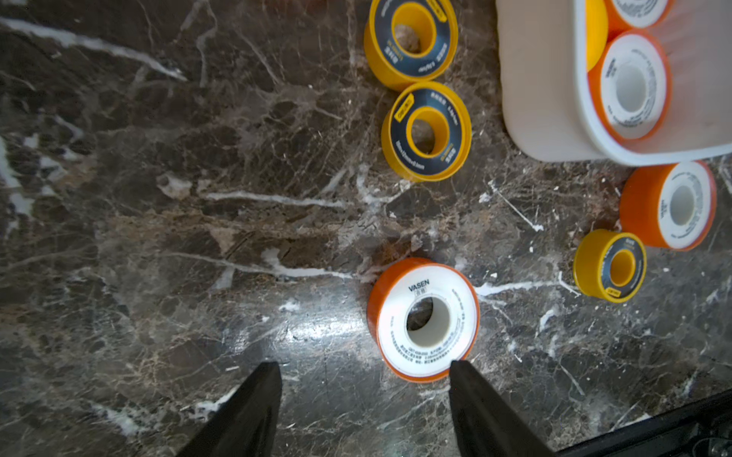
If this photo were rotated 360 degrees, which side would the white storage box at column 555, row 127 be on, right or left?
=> right
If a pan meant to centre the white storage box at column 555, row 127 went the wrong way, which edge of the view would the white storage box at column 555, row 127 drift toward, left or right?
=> right
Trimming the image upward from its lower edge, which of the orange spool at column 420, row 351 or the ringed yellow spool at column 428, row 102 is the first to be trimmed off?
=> the orange spool
